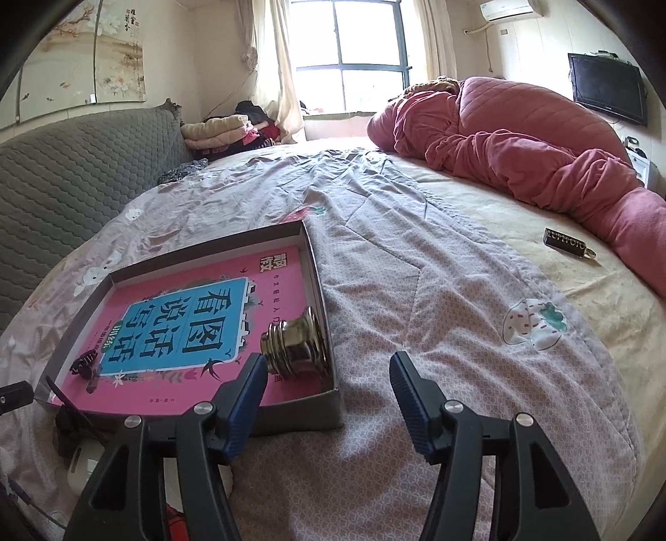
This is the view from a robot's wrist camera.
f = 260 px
Please tell me the depth of the brass knob at column 296, row 346 as seen from the camera. Answer: 137 millimetres.
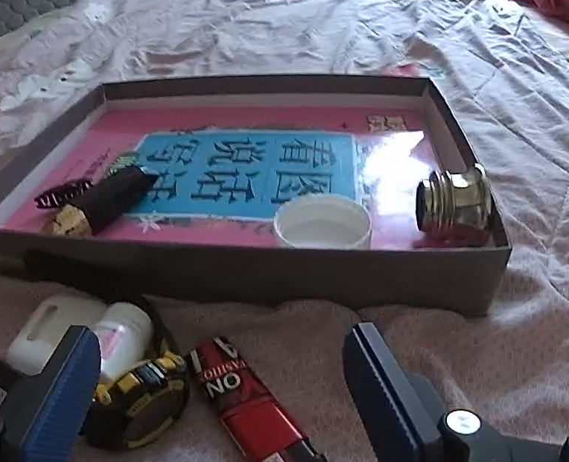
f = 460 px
Please tell me the depth of the yellow tape measure at column 141, row 396 as seen from the camera. Answer: 154 millimetres.
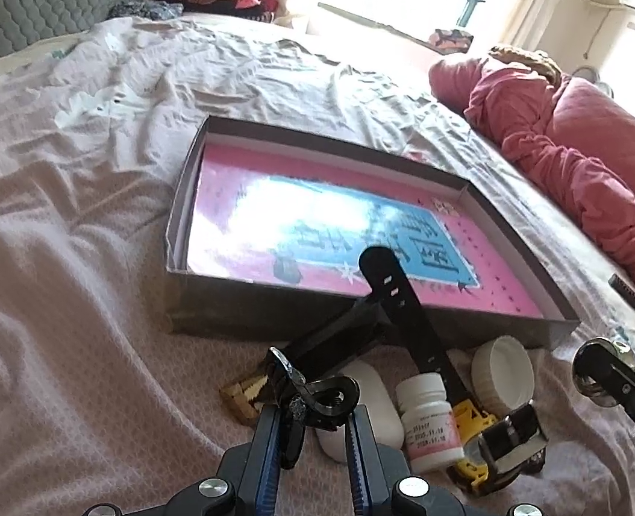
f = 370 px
Please tell me the depth of the small black metal clip at column 318, row 396 as seen from the camera. Answer: 112 millimetres.
